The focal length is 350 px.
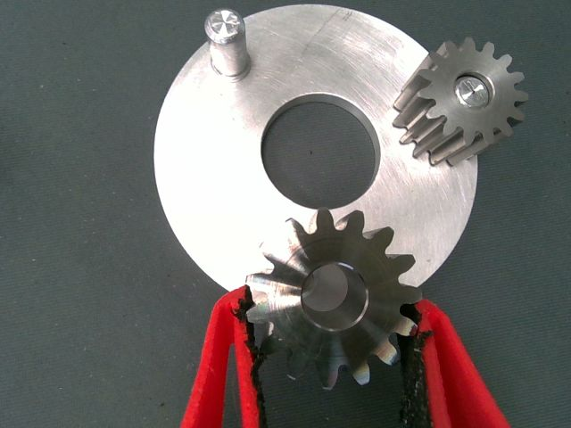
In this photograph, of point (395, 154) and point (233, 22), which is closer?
point (233, 22)

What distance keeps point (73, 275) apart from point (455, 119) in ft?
0.500

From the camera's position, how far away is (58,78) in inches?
5.60

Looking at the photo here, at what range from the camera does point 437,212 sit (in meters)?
0.141

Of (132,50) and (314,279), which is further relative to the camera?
(132,50)

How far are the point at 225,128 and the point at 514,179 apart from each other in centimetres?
12.8

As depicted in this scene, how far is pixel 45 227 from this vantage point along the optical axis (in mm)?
134

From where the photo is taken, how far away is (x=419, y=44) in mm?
159

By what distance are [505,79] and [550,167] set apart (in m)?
0.060

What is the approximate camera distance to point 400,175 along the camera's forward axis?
142 mm

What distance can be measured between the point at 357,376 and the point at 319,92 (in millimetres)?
110

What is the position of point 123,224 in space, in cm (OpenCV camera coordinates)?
(-6.7, 0.3, 13.7)

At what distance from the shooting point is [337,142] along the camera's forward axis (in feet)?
0.489

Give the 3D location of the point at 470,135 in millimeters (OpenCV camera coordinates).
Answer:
(62, -29, 119)

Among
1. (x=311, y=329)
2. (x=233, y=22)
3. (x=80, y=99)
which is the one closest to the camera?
(x=311, y=329)

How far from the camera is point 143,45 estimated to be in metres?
0.147

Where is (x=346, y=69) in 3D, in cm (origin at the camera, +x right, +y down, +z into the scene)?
(2.3, -6.2, 14.4)

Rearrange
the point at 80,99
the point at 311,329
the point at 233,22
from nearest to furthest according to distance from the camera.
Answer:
1. the point at 311,329
2. the point at 233,22
3. the point at 80,99

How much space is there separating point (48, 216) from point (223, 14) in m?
0.101

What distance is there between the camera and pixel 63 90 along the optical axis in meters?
0.142

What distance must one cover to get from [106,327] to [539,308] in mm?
177

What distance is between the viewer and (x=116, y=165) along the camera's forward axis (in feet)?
0.459

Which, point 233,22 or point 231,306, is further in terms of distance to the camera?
point 233,22
